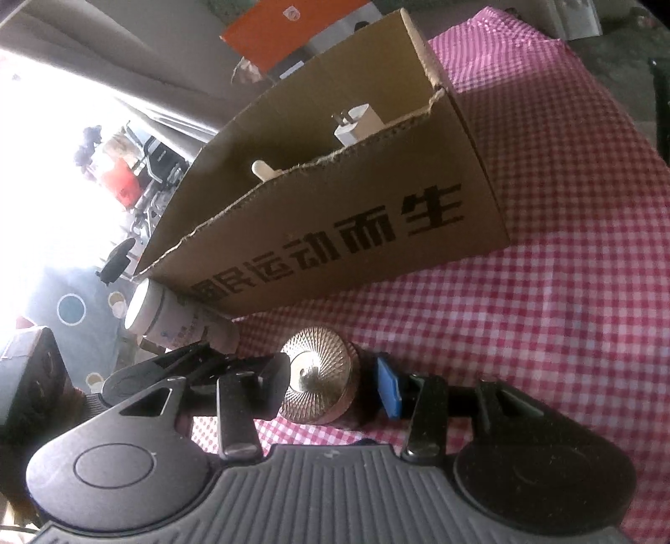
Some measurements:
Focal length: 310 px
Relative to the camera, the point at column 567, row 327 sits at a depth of 11.8 cm.
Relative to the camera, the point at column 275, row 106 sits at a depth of 29.4 cm.
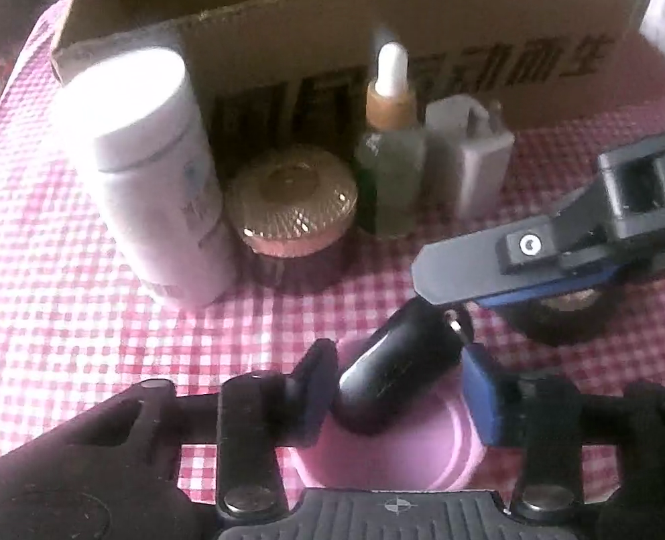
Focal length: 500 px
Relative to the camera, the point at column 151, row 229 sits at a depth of 16.8 cm.
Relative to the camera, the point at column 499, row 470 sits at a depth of 15.7 cm.
